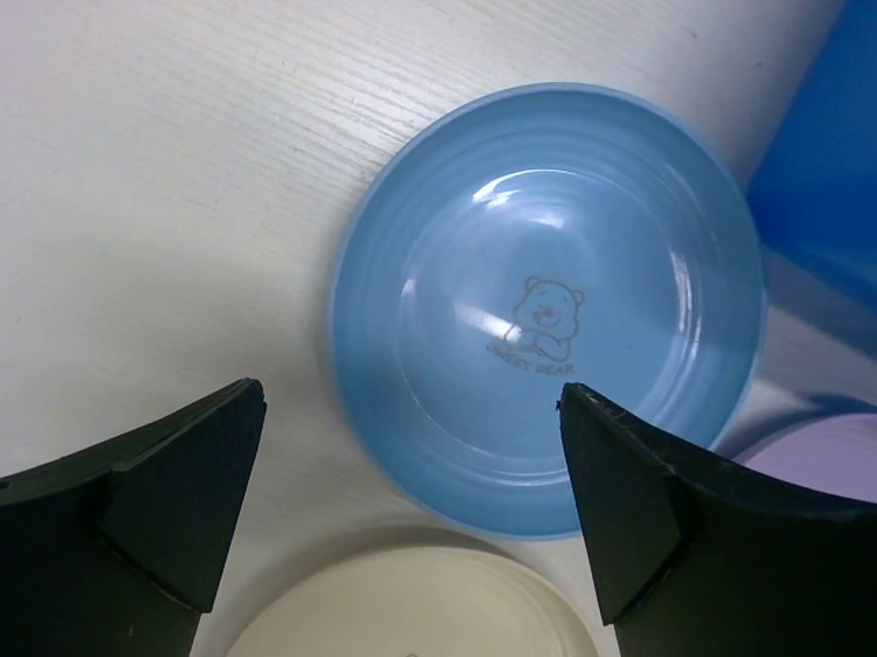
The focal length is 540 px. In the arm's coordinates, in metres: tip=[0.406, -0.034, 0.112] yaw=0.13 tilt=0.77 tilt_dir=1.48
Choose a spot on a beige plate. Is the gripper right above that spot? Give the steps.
Beige plate: at (403, 601)
Where the gripper would land: (375, 344)
Offset right in the image ~ 0.012 m
Offset up in the image ~ -0.131 m
Image right, in the arm's axes = (cos(yaw), sin(yaw)) = (cos(0.13), sin(0.13)) = (0.992, 0.130)
Image up, in the arm's axes = (-sin(yaw), cos(yaw)) = (-0.130, 0.992)
Move = offset right * image right + offset up * image up = 0.012 * (0.992, 0.130) + (-0.131) * (-0.130, 0.992) = (0.029, -0.128) m
Goal = tip + move = (0.406, -0.034) + (0.029, -0.128) = (0.435, -0.162) m
Length of the move = sqrt(0.029**2 + (-0.128)**2) = 0.131 m
Lined up (within 0.02 m)? 0.131 >= 0.02, so no
